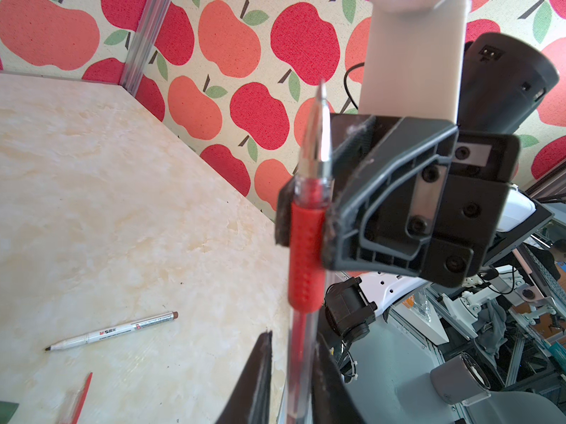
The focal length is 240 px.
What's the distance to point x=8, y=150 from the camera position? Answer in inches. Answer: About 14.0 in.
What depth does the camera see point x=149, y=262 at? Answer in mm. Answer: About 379 mm.
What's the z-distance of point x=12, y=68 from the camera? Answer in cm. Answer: About 48.2 cm.
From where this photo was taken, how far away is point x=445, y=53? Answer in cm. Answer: About 10.2 cm.
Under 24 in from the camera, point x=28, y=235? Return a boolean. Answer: True
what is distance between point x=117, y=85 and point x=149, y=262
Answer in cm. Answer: About 59.6 cm.
